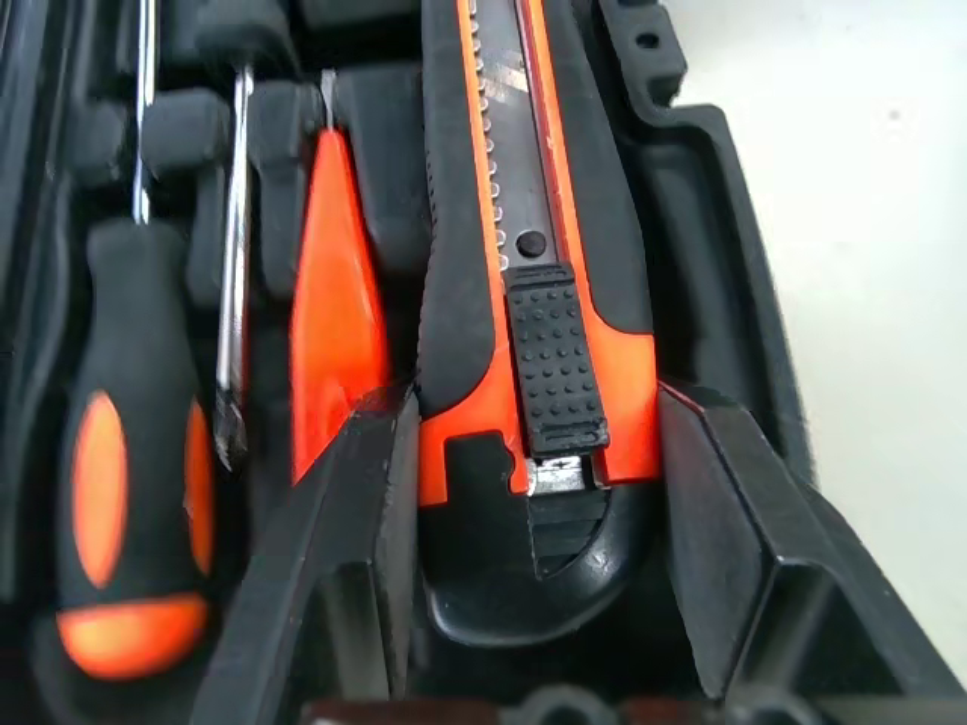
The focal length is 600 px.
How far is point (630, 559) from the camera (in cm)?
8.2
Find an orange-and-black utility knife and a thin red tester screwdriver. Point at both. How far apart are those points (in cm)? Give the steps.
Orange-and-black utility knife: at (520, 304), depth ≈ 8.8 cm
Thin red tester screwdriver: at (334, 319), depth ≈ 10.3 cm
Gap in the image plane ≈ 3.1 cm
Depth gap = 10.3 - 8.8 = 1.5 cm
Total distance = √(gap in the image plane² + depth gap²) = √(3.1² + 1.5²) = 3.4 cm
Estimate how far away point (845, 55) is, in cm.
13.3
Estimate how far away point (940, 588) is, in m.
0.097
